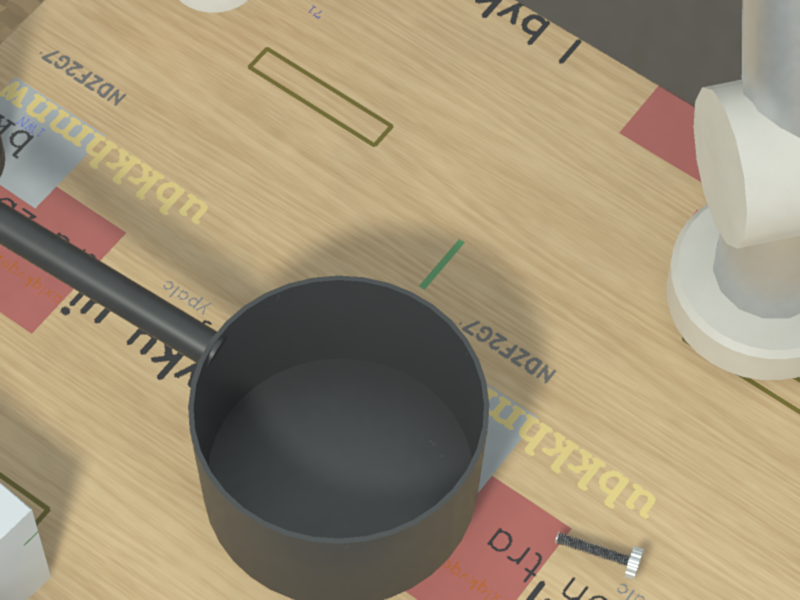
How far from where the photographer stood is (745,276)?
1.45m

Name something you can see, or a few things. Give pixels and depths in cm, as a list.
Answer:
- bolt [604,553]: 142.1 cm

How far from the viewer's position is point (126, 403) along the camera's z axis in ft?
4.86

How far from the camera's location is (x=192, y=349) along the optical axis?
139.5cm

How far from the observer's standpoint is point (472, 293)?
59.89 inches

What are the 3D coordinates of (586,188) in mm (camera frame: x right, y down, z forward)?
(119, -71, 1561)

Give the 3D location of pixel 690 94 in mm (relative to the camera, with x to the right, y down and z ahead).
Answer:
(251, -177, 2103)

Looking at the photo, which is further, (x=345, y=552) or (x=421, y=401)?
(x=421, y=401)

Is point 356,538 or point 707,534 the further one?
point 707,534

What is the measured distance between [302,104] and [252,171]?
61mm

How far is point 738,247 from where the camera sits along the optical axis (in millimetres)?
1368

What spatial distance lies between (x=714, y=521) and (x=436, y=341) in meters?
0.20

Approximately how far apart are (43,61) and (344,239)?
242 millimetres

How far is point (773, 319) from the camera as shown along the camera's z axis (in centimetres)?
147.4

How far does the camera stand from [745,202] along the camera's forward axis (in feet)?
4.38

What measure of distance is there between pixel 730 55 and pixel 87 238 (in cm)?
69.7

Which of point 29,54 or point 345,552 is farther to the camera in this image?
point 29,54

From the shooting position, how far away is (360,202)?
61.17 inches
